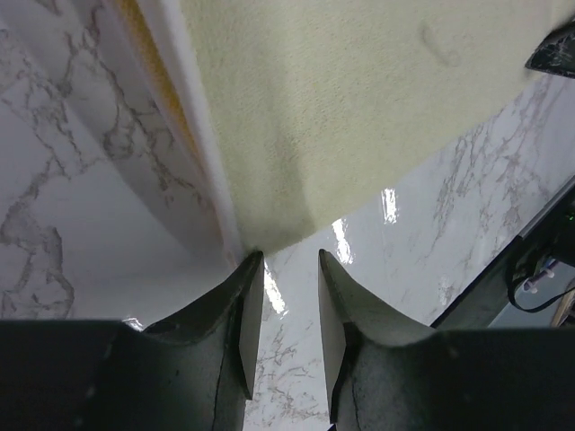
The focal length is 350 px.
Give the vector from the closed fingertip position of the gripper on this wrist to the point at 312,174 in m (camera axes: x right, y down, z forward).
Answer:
(0.010, -0.036, 0.000)

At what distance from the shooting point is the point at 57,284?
10.6cm

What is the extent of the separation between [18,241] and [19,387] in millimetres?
83

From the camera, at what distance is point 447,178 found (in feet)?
0.743

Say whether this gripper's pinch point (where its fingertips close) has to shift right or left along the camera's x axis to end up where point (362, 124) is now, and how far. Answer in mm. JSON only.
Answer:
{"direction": "right", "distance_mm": 32}

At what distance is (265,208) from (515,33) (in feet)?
0.561

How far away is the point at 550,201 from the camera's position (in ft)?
1.289

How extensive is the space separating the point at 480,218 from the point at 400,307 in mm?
102

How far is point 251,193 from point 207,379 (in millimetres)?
83

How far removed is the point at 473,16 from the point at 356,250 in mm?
129

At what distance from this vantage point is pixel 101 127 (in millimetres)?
97

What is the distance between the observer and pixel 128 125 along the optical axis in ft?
0.329

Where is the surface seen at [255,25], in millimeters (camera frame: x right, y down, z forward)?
(-11, -58, 107)

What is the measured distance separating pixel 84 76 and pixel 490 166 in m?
0.264

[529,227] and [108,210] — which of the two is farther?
[529,227]

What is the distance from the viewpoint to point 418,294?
27.5 centimetres

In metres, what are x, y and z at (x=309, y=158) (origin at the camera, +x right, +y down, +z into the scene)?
(0.007, -0.024, 0.144)

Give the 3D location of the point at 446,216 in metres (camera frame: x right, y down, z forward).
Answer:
(0.108, 0.000, 0.248)

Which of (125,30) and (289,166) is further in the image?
(289,166)

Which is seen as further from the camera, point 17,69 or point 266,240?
point 266,240

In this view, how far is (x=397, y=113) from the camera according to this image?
16.5 cm

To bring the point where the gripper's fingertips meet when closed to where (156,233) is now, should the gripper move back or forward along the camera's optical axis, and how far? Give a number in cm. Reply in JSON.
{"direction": "back", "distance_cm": 3.0}

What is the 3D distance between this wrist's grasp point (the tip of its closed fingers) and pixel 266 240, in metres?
0.013

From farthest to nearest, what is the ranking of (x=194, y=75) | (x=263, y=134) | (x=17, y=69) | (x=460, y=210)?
(x=460, y=210), (x=263, y=134), (x=194, y=75), (x=17, y=69)

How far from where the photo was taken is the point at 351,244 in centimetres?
19.1

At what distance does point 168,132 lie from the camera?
0.354 feet

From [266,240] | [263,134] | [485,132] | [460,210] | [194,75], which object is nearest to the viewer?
[194,75]
